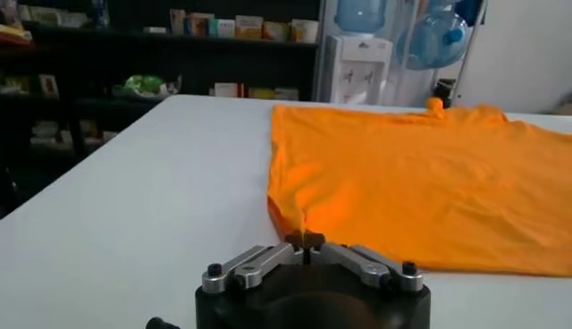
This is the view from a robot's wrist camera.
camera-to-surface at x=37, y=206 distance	293 mm
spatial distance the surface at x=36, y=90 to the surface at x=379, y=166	2211 mm
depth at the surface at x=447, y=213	319 mm
